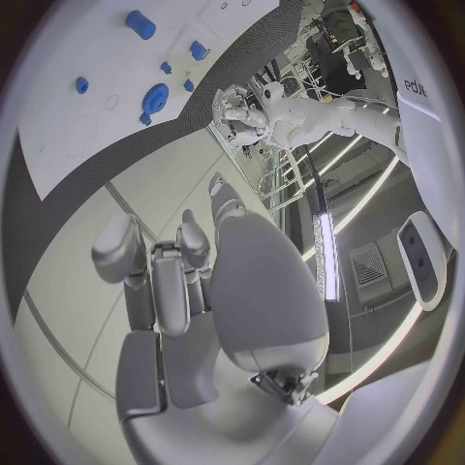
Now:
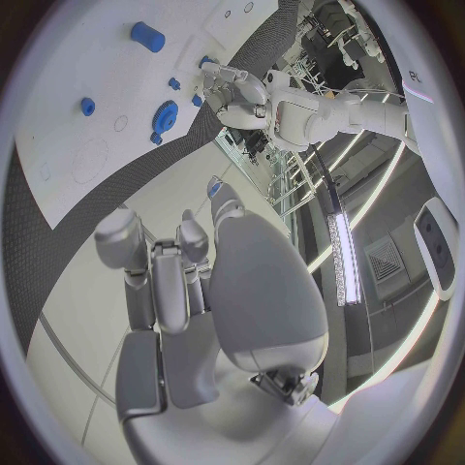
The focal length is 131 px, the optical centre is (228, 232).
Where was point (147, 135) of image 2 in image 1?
[137, 115]
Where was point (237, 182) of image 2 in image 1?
[228, 172]
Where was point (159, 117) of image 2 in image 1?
[149, 99]
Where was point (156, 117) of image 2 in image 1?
[146, 99]
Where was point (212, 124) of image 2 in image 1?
[204, 111]
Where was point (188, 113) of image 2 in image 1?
[179, 97]
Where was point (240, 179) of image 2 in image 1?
[231, 169]
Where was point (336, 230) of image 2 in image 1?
[320, 230]
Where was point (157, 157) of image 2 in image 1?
[146, 138]
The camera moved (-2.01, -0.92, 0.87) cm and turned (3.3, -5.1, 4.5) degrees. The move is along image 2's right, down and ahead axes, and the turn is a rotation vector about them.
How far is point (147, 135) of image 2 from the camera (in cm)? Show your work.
Match in image 1: (137, 115)
Lens distortion: too large to triangulate
Depth by eye ≈ 21.0 cm
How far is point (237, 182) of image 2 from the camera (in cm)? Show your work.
Match in image 1: (228, 172)
Lens distortion: too large to triangulate
Depth by eye ≈ 132.4 cm
